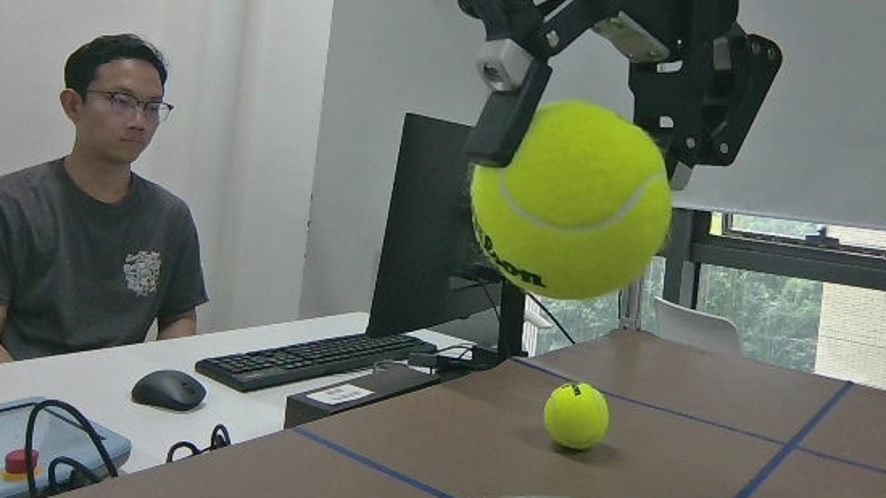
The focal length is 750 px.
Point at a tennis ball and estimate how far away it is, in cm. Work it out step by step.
Location: (571, 219)
Edge pixels: (501, 271), (649, 137)
Size in the image = √((649 − 501)² + (271 − 137)²) = 200 px
Real size ≈ 6.6 cm
Depth = focal length × real size / size in the image = 750 × 6.6 / 200 = 24.8 cm
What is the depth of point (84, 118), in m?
1.49
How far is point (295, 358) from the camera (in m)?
1.29
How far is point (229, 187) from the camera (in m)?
2.51
